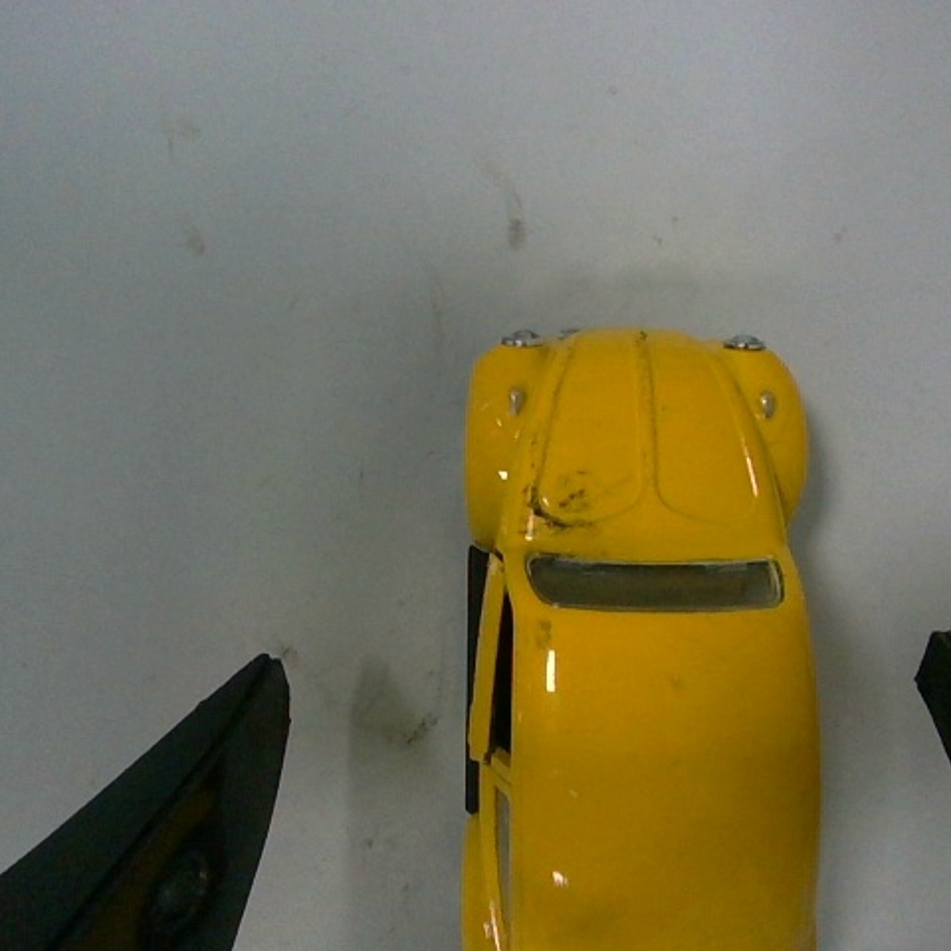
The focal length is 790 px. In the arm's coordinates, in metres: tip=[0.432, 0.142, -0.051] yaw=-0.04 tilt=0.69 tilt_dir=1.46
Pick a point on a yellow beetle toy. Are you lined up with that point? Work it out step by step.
Yellow beetle toy: at (650, 676)
Where the gripper would land if lowered vertically: (569, 661)
Error right in the image: about 0.006 m
Error up in the image: about -0.001 m
Image right, in the arm's axes = (cos(yaw), sin(yaw)) = (cos(-0.04), sin(-0.04)) = (0.999, -0.040)
Image up, in the arm's axes = (-sin(yaw), cos(yaw)) = (0.040, 0.999)
Move = error right * image right + error up * image up = 0.006 * (0.999, -0.040) + (-0.001) * (0.040, 0.999) = (0.006, -0.001) m
Goal = tip + move = (0.432, 0.142) + (0.006, -0.001) = (0.438, 0.141) m
Length of the move = sqrt(0.006^2 + (-0.001)^2) = 0.006 m
Lined up (within 0.02 m)? 0.006 < 0.02, so yes
